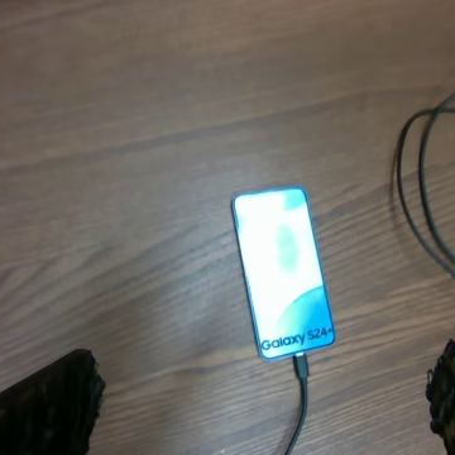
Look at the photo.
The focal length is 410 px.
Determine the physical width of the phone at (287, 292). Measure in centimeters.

Approx. 7.4 centimeters

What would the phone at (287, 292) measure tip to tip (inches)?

Approx. 6.2 inches

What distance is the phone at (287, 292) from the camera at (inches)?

Approx. 15.5 inches

